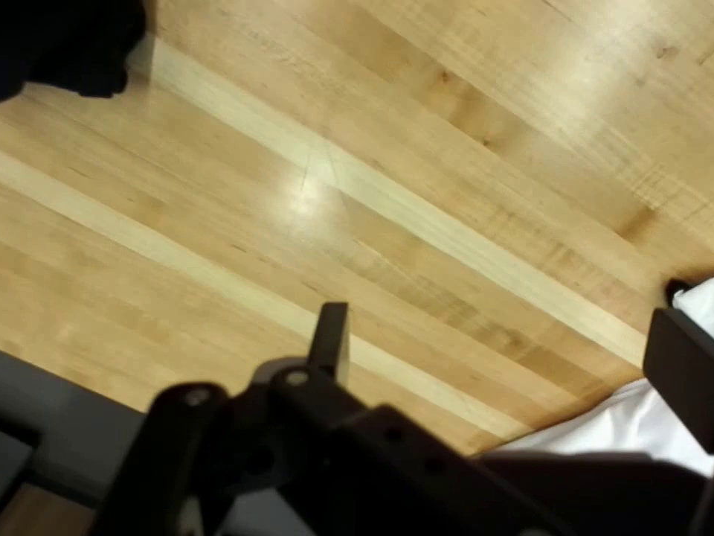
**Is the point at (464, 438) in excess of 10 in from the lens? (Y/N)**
Y

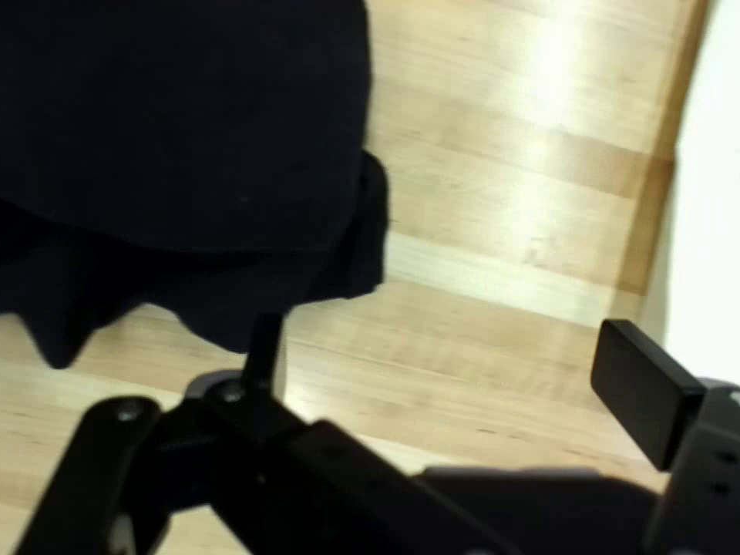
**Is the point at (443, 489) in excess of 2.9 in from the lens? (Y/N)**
Y

